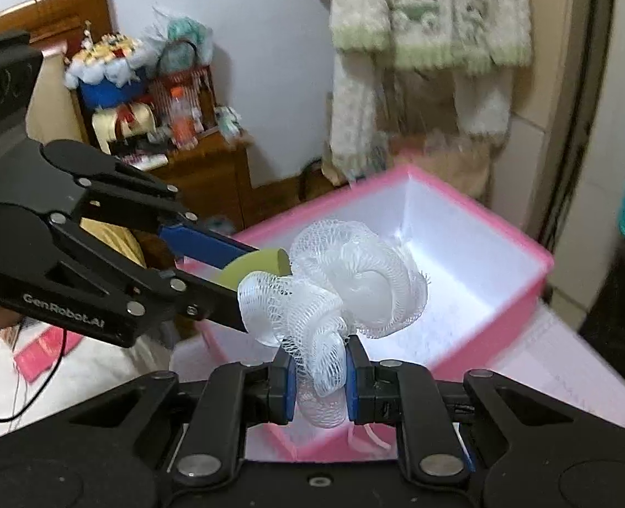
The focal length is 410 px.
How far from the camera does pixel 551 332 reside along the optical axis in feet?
1.288

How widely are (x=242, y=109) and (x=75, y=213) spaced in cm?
134.6

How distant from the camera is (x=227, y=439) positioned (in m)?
0.069

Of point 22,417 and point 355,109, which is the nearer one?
point 22,417

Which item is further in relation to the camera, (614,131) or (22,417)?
(614,131)

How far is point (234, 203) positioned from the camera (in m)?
1.194

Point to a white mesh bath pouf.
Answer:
(331,294)

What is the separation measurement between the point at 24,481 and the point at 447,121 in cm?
139.7

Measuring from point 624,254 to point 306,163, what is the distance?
4.136 feet

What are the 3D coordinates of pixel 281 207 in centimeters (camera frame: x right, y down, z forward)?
(-12.5, -19.0, 167.0)

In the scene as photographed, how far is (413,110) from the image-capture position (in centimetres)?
139.9

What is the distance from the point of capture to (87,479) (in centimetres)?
5.1

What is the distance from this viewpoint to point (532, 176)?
3.712ft

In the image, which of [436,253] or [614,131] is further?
[614,131]

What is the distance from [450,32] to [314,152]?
908 mm

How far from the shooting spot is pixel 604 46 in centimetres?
74.4

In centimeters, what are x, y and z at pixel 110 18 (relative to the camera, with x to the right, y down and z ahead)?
(-61.7, -71.2, 98.7)

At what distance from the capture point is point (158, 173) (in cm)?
102.1
